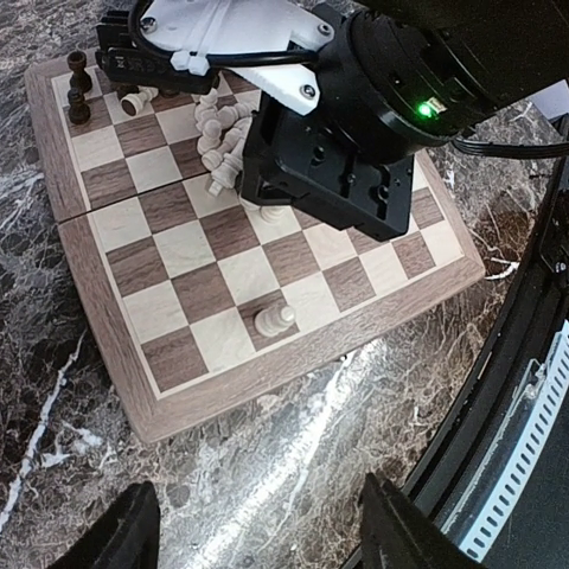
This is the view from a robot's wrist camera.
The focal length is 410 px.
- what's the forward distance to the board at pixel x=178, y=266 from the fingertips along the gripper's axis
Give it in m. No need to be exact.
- 0.16 metres
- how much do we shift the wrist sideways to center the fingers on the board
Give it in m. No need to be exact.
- 0.05 metres to the left
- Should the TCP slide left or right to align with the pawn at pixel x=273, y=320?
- Right
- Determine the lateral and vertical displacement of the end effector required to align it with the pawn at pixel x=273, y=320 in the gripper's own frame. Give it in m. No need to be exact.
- 0.01 metres to the right, then 0.03 metres down
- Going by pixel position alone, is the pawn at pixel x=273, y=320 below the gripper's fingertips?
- No
